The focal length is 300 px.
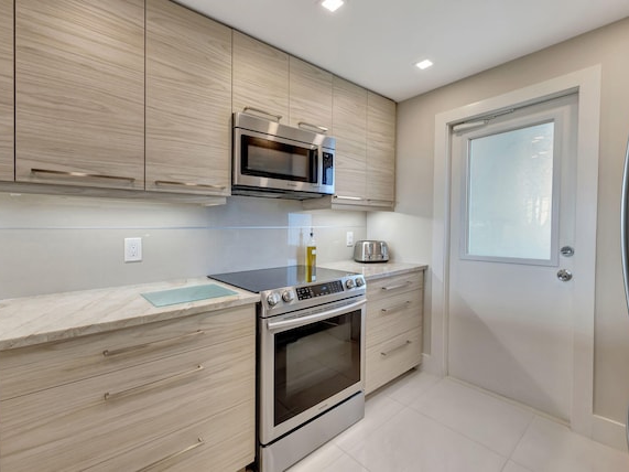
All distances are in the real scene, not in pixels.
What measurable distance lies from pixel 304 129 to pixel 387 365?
1744 mm

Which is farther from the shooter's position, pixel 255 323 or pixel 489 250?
pixel 489 250

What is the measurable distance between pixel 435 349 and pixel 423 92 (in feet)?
6.85

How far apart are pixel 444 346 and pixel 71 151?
2.62 metres

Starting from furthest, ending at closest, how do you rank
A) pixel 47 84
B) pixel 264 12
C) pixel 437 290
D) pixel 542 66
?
1. pixel 437 290
2. pixel 542 66
3. pixel 264 12
4. pixel 47 84

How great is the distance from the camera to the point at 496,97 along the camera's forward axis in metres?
2.01

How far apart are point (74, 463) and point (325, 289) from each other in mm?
1162

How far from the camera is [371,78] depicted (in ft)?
7.23

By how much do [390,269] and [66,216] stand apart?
1.93m

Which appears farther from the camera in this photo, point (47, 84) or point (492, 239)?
point (492, 239)

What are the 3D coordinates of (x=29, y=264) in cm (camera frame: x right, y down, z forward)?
(-128, 13, 137)

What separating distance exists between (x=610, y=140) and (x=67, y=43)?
2630mm

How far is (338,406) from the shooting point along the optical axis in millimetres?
1743

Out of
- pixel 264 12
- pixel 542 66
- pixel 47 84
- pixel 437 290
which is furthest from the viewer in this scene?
pixel 437 290

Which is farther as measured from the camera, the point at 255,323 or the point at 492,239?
the point at 492,239

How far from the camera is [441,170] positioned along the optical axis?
2.31 meters

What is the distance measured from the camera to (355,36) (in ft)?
5.61

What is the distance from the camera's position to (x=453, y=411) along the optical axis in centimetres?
193

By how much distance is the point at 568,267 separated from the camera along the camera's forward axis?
1775 mm

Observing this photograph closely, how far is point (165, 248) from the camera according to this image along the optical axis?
68.0 inches

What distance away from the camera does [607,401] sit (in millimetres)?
1613

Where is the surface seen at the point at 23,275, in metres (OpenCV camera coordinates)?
(-1.30, 0.17, 1.36)

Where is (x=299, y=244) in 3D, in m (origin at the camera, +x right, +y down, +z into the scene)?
(-0.12, 0.06, 2.33)
